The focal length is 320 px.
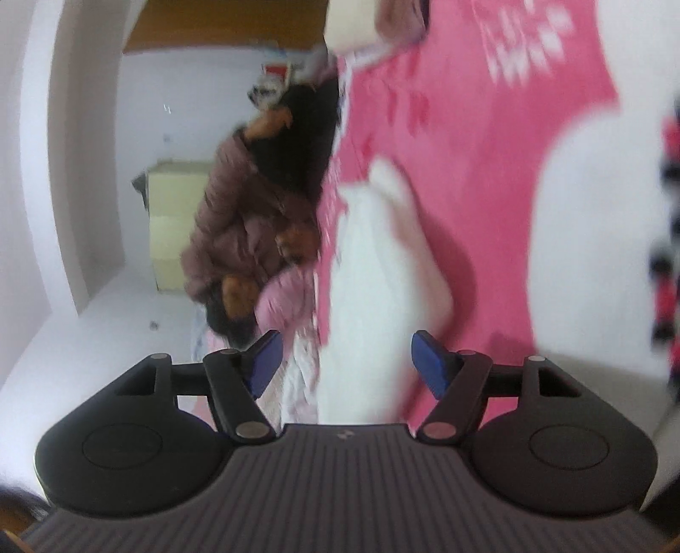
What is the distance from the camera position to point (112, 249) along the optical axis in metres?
2.636

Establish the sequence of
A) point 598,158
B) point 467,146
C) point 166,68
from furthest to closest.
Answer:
point 166,68
point 467,146
point 598,158

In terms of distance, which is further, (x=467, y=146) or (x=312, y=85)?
(x=312, y=85)

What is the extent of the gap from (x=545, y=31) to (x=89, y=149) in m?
3.276

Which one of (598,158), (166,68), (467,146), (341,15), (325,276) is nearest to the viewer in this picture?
(598,158)

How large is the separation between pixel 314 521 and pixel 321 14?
258.6 cm

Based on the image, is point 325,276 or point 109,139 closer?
point 325,276

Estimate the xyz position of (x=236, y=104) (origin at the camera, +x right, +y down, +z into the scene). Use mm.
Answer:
(-898, -1296, 2258)

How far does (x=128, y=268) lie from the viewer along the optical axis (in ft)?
8.878

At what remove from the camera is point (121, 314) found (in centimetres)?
215.6

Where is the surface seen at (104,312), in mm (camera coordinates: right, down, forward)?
(-2070, 413, 2123)

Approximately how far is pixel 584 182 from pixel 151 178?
256.9 centimetres

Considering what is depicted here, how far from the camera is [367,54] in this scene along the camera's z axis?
400 millimetres

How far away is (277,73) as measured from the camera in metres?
1.991

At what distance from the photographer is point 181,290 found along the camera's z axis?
8.278ft

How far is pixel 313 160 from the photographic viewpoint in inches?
33.63

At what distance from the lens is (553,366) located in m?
0.074

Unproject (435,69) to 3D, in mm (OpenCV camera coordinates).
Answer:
(81, -175, 240)

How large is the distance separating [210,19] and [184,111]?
2.705 ft

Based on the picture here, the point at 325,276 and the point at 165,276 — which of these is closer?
the point at 325,276

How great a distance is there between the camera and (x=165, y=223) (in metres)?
2.234

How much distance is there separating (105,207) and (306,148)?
107.12 inches

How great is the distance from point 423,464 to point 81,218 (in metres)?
3.398
